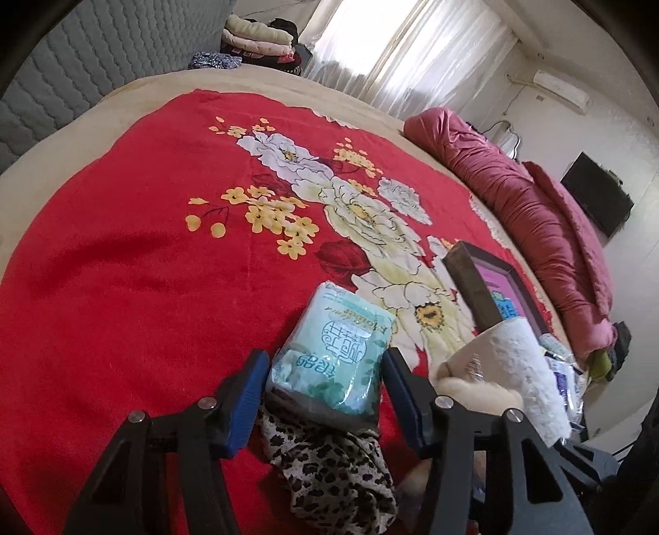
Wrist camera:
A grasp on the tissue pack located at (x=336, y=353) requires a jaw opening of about 5.0 cm.
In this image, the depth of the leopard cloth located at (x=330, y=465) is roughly 9.6 cm.
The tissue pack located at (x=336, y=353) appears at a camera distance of 11.8 cm.
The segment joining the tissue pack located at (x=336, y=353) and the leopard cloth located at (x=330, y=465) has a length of 5.5 cm.
